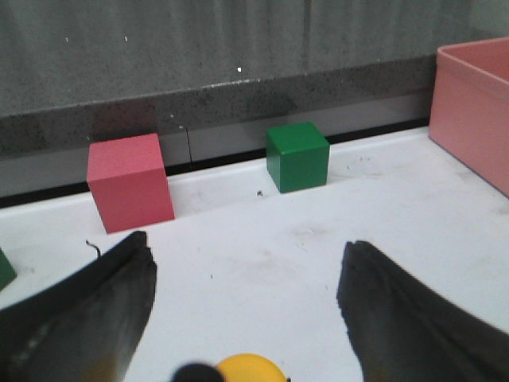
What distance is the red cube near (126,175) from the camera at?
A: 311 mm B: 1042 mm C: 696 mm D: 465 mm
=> A
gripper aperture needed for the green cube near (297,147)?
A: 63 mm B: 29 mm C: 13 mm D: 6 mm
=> A
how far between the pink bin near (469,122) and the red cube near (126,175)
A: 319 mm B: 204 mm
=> A
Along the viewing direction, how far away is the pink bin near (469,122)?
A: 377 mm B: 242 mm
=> A
